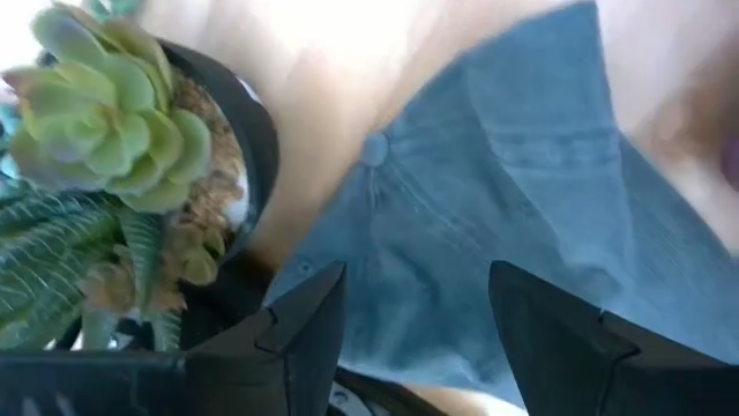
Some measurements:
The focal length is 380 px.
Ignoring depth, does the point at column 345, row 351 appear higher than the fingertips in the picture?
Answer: No.
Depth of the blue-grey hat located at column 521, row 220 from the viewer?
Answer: About 15 cm.
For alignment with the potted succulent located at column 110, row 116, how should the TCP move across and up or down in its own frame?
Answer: 10 cm left, 4 cm up.
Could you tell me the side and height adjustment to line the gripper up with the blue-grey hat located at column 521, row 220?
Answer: 5 cm right, 0 cm up.
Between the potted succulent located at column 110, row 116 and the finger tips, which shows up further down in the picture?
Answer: The finger tips.
